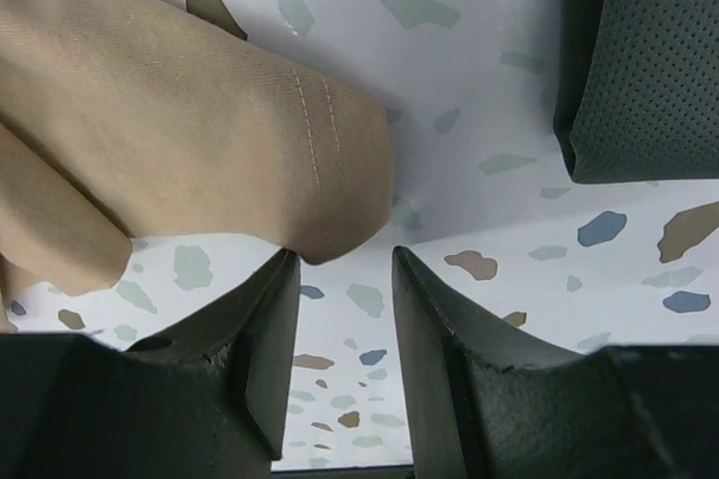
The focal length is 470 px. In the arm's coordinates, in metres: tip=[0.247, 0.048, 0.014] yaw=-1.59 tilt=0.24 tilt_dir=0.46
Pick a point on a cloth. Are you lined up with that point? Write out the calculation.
Cloth: at (119, 117)
Where the gripper would land: (344, 257)
Offset right in the image ≈ -0.062 m
Offset up in the image ≈ 0.047 m
Image right, in the arm's axes = (cos(yaw), sin(yaw)) = (cos(-1.59), sin(-1.59)) = (-0.019, -1.000)
Image up, in the arm's axes = (-sin(yaw), cos(yaw)) = (1.000, -0.019)
Move = offset right * image right + offset up * image up = -0.062 * (-0.019, -1.000) + 0.047 * (1.000, -0.019) = (0.048, 0.061) m
Goal = tip + move = (0.247, 0.048) + (0.048, 0.061) = (0.295, 0.109) m
Distance to move = sqrt(0.048^2 + 0.061^2) = 0.078 m
Lined up (within 0.02 m)? 0.078 >= 0.02, so no
